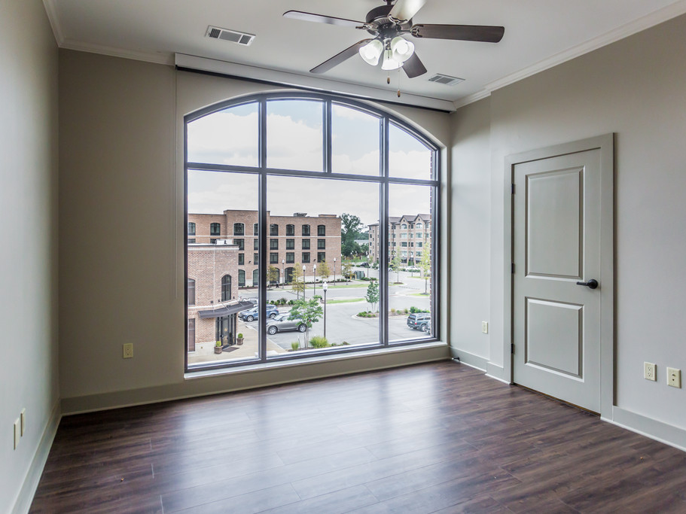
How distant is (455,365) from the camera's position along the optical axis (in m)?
4.47

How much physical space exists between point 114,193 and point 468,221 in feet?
11.1

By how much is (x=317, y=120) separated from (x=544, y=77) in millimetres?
2059

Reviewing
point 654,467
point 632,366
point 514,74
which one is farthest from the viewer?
point 514,74

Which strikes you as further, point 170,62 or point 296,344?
point 296,344

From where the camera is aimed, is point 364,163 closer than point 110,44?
No

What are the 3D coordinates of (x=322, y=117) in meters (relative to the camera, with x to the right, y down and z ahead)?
(-0.20, -1.39, 4.15)

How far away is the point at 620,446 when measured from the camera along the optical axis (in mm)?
2720

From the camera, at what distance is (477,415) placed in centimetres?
319

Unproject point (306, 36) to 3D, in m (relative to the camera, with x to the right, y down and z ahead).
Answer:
(-0.28, -1.64, 3.11)

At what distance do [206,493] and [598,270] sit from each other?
3066 mm

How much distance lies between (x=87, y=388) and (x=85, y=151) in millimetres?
1818

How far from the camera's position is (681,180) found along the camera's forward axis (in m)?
2.74

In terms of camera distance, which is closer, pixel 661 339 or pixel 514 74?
pixel 661 339

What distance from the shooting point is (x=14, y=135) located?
192 cm

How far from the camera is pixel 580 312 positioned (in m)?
3.34

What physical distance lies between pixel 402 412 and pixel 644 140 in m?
2.61

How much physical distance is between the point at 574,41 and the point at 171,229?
349 cm

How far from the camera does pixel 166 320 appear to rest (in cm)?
344

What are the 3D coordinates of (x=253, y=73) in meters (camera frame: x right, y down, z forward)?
(-0.78, -1.61, 3.64)

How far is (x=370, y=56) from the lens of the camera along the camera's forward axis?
8.30 feet

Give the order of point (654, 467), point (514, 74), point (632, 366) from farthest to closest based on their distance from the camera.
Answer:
point (514, 74)
point (632, 366)
point (654, 467)

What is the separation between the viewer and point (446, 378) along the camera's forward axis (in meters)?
4.02
